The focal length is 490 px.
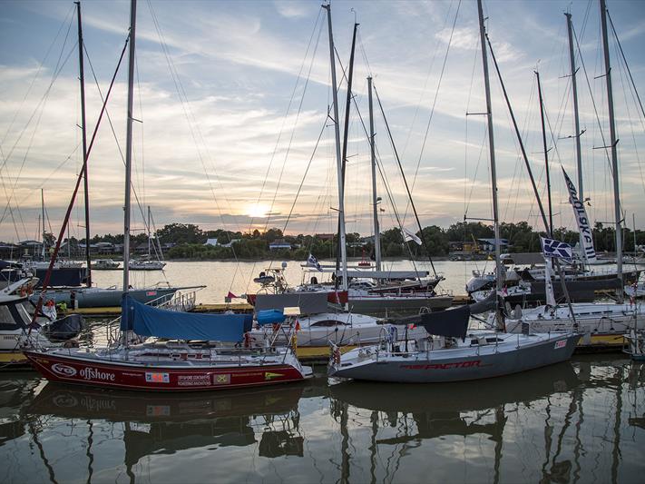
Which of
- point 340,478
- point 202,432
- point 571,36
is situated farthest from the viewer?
point 571,36

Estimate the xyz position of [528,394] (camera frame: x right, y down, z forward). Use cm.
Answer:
(707, 524, 1686)

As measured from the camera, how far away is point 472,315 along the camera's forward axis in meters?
20.8

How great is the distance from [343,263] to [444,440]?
14.1 m

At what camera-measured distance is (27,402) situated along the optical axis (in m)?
16.3

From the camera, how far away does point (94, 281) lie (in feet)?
224

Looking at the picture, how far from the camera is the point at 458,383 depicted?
17.8 meters

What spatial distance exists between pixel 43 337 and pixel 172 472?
12272mm

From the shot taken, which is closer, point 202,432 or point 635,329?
point 202,432

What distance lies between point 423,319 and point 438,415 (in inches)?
136

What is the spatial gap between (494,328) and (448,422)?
811 centimetres

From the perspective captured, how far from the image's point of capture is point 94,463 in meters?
12.1

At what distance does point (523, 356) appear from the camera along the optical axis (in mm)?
18470

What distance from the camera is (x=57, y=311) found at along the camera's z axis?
31667mm

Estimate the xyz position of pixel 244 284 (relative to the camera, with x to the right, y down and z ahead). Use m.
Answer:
(-10.05, 5.50, 62.88)

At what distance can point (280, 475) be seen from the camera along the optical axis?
11436 mm

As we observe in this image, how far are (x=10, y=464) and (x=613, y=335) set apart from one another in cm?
2348

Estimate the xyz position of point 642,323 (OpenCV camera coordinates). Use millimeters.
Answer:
(14930, 3812, 22939)

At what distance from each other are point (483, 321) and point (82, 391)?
15.8m

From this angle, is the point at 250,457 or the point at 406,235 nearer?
the point at 250,457

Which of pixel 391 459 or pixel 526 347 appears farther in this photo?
pixel 526 347

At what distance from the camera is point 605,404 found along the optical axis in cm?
1579

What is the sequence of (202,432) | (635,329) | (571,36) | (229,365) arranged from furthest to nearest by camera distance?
(571,36) → (635,329) → (229,365) → (202,432)
